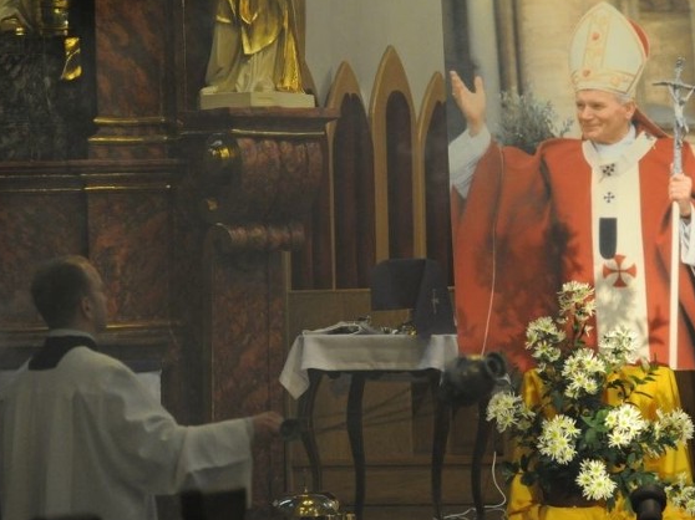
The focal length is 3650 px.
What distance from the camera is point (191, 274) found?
14.2m

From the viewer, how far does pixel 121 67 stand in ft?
46.3

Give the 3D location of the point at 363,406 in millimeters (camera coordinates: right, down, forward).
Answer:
(62, 581, 14482)

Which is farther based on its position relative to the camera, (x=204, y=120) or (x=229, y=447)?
(x=204, y=120)

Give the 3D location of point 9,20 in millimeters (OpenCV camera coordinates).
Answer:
(-1307, -926, 14105)

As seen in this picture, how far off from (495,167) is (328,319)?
5.39 feet

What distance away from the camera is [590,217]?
1288cm

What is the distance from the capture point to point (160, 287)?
14.1 meters

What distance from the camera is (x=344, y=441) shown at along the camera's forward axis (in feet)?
47.4

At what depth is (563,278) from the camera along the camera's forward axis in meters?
12.9

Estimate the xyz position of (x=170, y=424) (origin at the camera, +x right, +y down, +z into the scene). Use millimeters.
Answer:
(-551, 512, 11319)

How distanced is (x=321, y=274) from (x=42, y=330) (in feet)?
4.50

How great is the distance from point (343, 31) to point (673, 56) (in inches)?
86.5

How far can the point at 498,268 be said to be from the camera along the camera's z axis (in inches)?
508

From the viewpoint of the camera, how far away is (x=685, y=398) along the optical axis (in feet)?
50.7

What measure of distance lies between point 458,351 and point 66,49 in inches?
86.1

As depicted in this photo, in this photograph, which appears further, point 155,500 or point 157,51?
point 157,51

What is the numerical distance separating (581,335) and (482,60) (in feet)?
3.51

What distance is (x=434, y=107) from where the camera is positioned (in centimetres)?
1489

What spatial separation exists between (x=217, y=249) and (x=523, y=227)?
5.31ft
